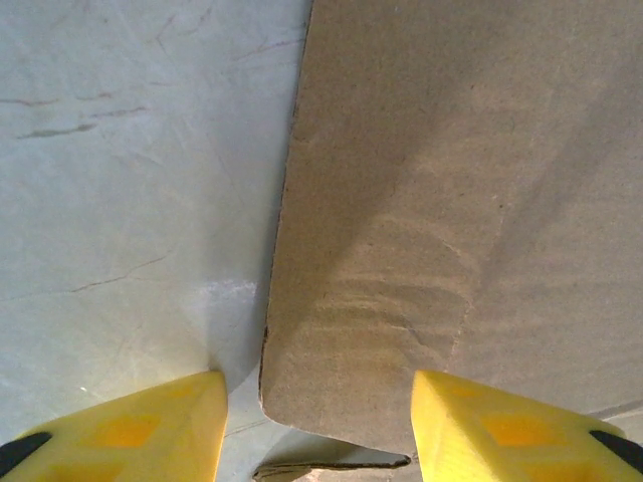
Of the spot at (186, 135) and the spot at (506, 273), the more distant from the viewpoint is the spot at (506, 273).
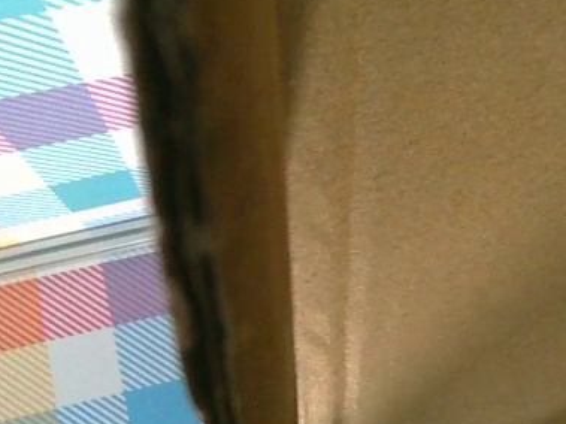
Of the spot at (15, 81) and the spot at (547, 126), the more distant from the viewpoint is the spot at (15, 81).
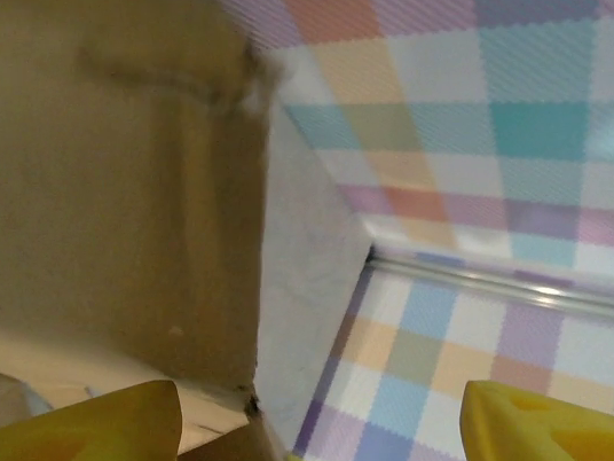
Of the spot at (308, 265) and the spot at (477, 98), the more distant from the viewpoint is the spot at (308, 265).
